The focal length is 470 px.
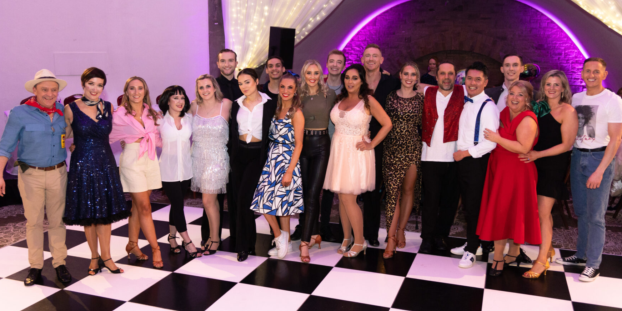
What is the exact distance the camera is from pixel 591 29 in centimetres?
785

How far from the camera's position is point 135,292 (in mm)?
2970

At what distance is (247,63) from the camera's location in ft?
17.2

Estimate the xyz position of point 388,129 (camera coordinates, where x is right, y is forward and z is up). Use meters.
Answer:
(0.56, 3.38, 0.19)

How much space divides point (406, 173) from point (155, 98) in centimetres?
399

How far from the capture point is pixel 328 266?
11.1 feet

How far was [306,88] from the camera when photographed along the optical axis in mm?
3439

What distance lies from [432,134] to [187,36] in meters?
3.96

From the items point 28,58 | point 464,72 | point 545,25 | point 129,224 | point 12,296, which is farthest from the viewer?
point 545,25

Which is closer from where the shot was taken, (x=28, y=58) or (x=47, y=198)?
(x=47, y=198)

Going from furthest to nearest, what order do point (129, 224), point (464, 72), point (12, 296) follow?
point (464, 72) > point (129, 224) > point (12, 296)

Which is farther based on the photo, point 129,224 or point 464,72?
point 464,72

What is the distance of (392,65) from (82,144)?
7745mm

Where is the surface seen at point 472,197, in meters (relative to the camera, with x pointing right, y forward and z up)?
(1.16, 3.34, -0.30)

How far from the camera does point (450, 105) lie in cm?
333

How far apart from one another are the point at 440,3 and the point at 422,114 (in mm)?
6690

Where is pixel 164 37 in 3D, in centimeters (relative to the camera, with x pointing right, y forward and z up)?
(-191, 608, 154)

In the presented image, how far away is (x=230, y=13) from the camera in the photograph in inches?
211

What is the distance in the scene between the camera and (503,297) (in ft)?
9.51

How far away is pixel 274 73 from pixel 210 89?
25.2 inches

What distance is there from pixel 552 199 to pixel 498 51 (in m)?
6.77

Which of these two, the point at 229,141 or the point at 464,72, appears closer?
the point at 229,141

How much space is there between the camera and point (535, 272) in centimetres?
320
